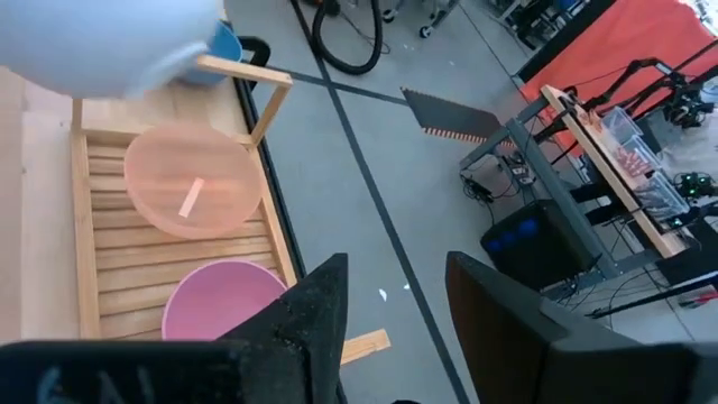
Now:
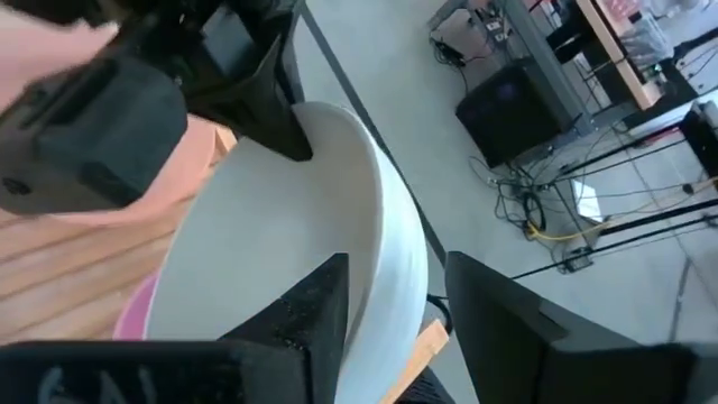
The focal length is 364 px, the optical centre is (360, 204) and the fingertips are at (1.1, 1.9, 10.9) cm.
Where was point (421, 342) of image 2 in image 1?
[365, 339]
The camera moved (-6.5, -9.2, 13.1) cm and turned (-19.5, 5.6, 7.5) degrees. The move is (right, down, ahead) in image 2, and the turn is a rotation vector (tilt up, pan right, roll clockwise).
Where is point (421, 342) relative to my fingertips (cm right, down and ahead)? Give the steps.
Same point in image 1: (365, 339)
Lens distortion: small
Corrected for the turn = (365, 339) rotated by (19.5, -5.6, -7.5) degrees = (339, 210)
Parallax in y = 210 - 342 = -132 px
Pixels from centre = 210 - 204 = 6 px
Depth = (focal length × move down - pixels from centre × move ahead) / parallax = (364 × (-9.2) - 6 × 13.1) / (-132) = (-3348.8 - 78.6) / (-132) = -3427.4 / (-132) = 26.0 cm
Right of the camera = (x - centre x) × depth / focal length = (421 - 360) × 26.0 / 364 = 4.4 cm
Down from the camera = (y - centre y) × depth / focal length = (342 - 204) × 26.0 / 364 = 9.9 cm
Offset = (right, down, depth) - fingertips = (4.4, 9.9, 26.0) - (1.1, 1.9, 10.9) = (3.3, 8.0, 15.1) cm
Would the fingertips close on that exact spot? no
